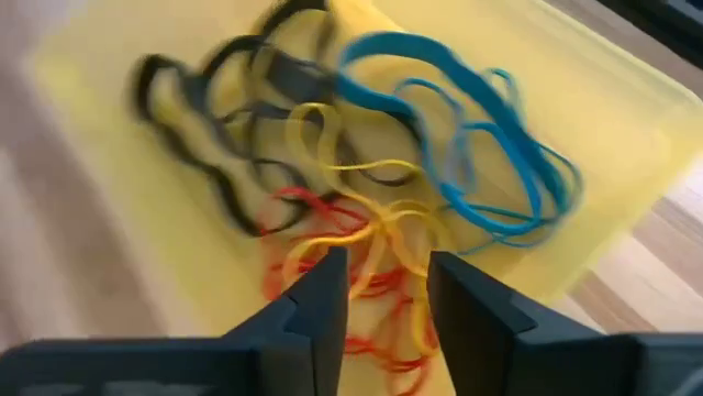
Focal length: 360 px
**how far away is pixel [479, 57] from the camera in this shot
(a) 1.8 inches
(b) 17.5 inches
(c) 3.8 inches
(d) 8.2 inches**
d

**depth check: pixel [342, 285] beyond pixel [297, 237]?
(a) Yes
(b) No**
b

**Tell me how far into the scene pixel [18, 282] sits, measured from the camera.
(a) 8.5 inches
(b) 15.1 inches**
a

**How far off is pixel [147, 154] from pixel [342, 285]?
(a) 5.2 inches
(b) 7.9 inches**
b

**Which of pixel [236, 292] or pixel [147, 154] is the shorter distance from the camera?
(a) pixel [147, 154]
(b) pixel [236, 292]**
b

